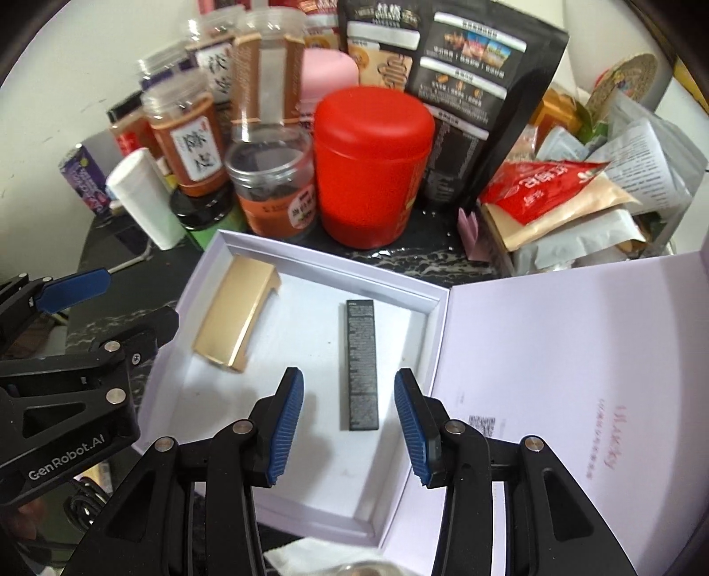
Using depth, how far is the slim black box at pixel x=361, y=363 from the red canister at pixel x=372, y=169?
Answer:
6.2 inches
What's the distance from my viewpoint to the gold rectangular case at pixel x=235, y=319?
Answer:
8.6 inches
Which of these is closer to the viewer: the red canister at pixel x=372, y=169 or the slim black box at pixel x=361, y=363?
Answer:
The red canister
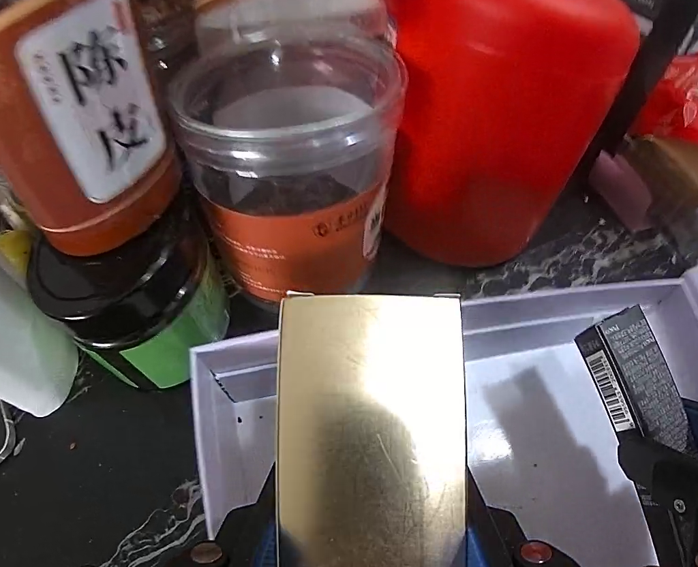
Using depth, how far is the slim black carton at pixel x=634, y=373 from the spot at pixel x=654, y=88?
Answer:
8.1 inches
What's the distance from my viewpoint to the dark marbled table at pixel x=48, y=516?
Answer:
5.6 inches
Which of these is closer to the viewer: the slim black carton at pixel x=634, y=373 or the tilted labelled jar at pixel x=55, y=101?
Answer:
The tilted labelled jar
